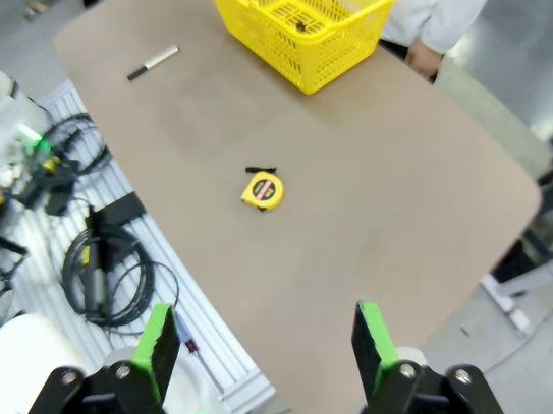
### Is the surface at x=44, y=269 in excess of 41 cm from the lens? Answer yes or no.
Yes.

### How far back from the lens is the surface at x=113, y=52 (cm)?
89.5 cm.

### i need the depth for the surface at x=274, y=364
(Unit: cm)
53.3 cm.

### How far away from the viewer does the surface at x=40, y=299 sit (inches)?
32.8 in.

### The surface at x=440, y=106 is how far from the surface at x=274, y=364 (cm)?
53.9 cm.

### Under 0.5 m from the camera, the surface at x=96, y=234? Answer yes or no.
No.

